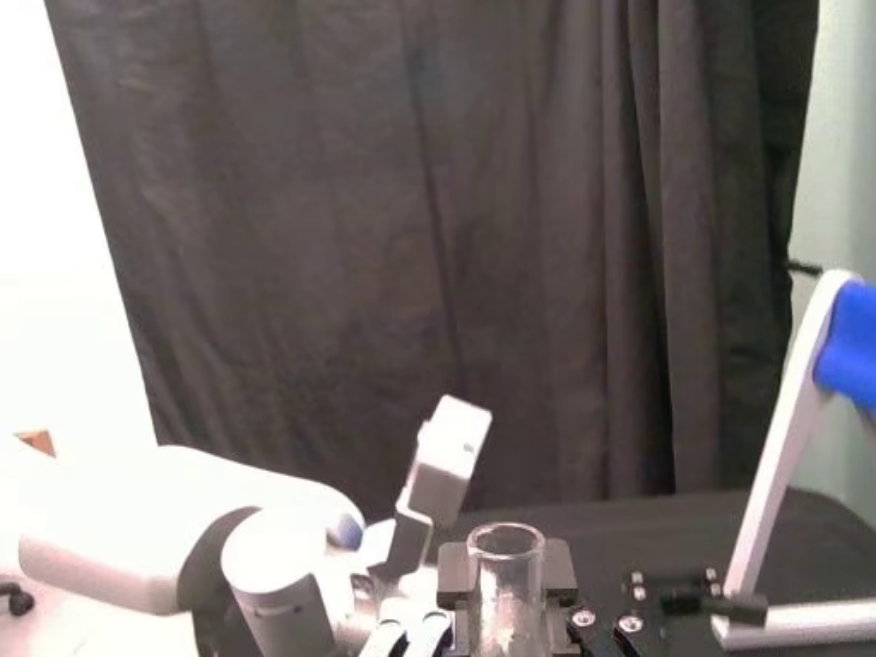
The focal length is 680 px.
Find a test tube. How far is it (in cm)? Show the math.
Location: (509, 635)
Edge pixels: (468, 611), (544, 610)
Apparent span = √((544 - 468)² + (611 - 610)²) = 76 px
Real span ≈ 1.6 cm
Distance = focal length · real span / apparent span = 680 · 1.6 / 76 = 14.3 cm
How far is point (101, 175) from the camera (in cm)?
126.9
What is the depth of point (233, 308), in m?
1.284
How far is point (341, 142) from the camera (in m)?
1.176
